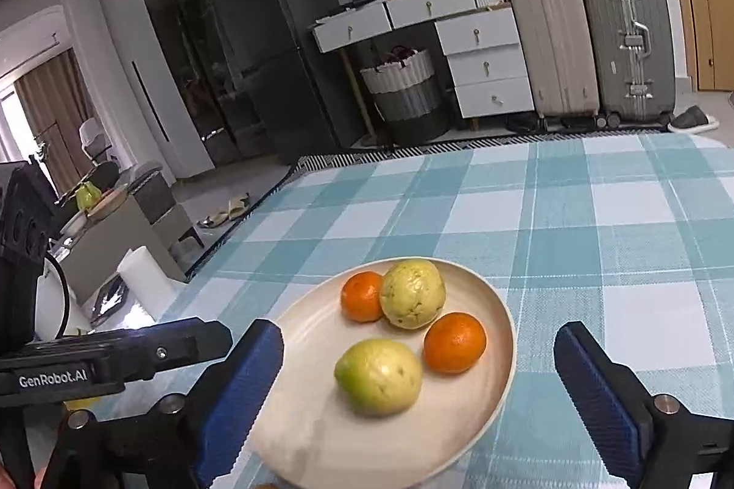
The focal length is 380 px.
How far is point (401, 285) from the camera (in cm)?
26.5
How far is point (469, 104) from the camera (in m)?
1.953
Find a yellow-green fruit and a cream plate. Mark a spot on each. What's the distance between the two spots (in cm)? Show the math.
Yellow-green fruit: at (413, 289), depth ≈ 26.3 cm
Cream plate: at (308, 435), depth ≈ 22.7 cm
Offset across the image ≈ 12.7 cm
Depth offset = 26.3 - 22.7 = 3.6 cm
Distance = sqrt(offset across the image^2 + depth offset^2) = sqrt(12.7^2 + 3.6^2) = 13.2 cm
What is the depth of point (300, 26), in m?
1.863
